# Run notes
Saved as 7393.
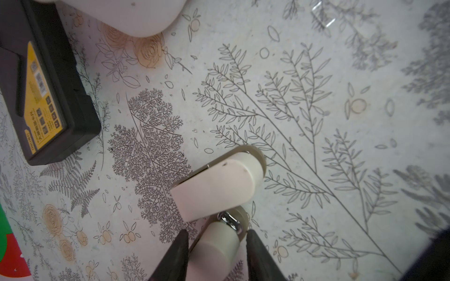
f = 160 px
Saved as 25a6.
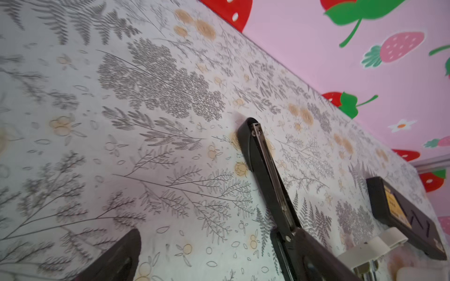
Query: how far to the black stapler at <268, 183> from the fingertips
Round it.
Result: 12 centimeters
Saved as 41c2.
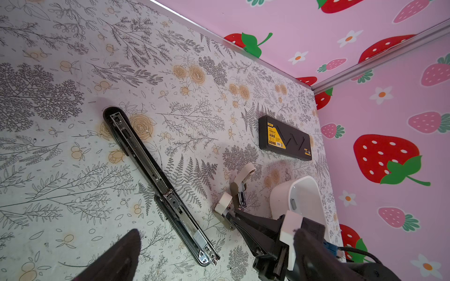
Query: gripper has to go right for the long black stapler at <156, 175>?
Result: no
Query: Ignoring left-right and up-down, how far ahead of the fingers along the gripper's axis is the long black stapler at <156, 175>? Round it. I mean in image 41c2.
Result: 14 centimeters
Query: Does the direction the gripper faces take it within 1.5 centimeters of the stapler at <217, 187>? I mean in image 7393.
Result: no
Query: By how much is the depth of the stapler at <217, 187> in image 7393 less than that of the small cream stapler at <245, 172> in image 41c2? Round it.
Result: 23 centimeters
